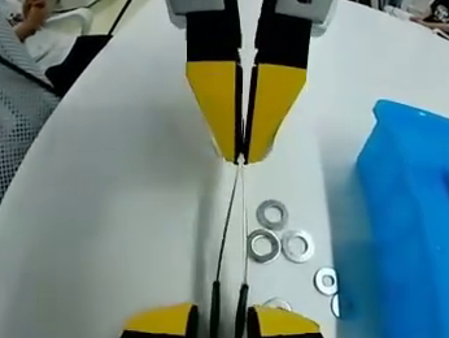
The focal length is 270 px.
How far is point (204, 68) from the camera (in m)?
0.103
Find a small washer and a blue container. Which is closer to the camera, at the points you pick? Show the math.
Small washer: pixel (258, 234), depth ≈ 14.8 cm
Blue container: pixel (444, 173), depth ≈ 18.1 cm
Compare the depths: 14.8 < 18.1
Answer: small washer
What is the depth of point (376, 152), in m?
0.150
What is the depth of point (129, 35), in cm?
28.9
